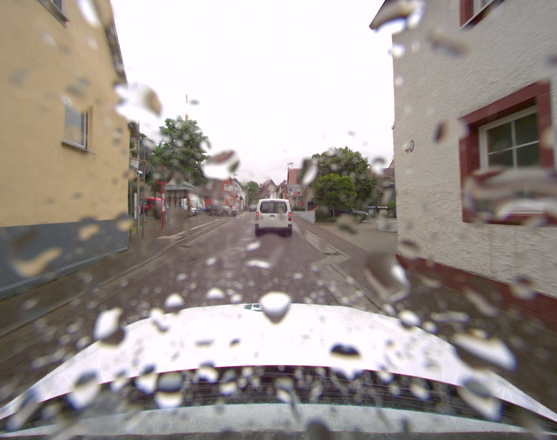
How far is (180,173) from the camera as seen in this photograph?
72.7ft

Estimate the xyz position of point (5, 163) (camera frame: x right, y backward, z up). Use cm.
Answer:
(-434, -398, 88)

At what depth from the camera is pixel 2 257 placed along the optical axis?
13.4 feet

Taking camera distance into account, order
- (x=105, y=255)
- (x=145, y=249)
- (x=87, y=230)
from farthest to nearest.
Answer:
1. (x=145, y=249)
2. (x=105, y=255)
3. (x=87, y=230)

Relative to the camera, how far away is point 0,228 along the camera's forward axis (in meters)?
4.00

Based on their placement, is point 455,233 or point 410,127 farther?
point 410,127

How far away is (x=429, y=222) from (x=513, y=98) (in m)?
2.36

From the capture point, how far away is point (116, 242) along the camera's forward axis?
25.2 ft

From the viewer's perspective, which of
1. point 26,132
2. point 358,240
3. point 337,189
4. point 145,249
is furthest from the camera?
point 337,189

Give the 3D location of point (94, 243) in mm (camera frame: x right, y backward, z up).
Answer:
(-4638, -6564, -569)

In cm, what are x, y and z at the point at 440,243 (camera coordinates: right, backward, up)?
(283, -498, -38)

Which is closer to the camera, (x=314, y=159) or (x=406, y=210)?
(x=406, y=210)

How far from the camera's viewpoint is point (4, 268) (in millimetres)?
4077

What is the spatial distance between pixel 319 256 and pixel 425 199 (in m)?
3.37

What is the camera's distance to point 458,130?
438 centimetres

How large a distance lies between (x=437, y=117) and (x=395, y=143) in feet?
4.88

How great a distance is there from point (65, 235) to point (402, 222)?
730cm

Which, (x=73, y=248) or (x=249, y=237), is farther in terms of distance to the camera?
(x=249, y=237)

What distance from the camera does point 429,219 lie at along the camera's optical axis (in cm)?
523

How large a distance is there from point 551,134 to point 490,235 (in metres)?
1.44

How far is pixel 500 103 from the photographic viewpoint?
363cm

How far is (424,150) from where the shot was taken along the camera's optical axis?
5268 millimetres

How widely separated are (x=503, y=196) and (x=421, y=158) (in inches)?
62.5
